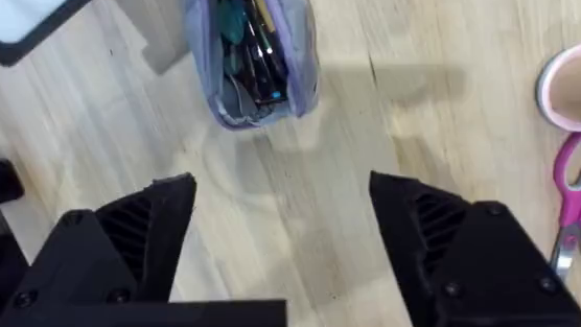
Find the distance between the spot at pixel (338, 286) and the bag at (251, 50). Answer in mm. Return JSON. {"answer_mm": 275}
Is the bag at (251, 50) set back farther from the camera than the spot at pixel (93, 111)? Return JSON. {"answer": false}
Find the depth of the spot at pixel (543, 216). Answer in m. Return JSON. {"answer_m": 0.403}
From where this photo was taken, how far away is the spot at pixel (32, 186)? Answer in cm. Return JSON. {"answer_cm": 42.7}
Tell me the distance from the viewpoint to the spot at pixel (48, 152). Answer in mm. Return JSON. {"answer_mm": 415}
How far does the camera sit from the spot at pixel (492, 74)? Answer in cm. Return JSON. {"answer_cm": 36.9}
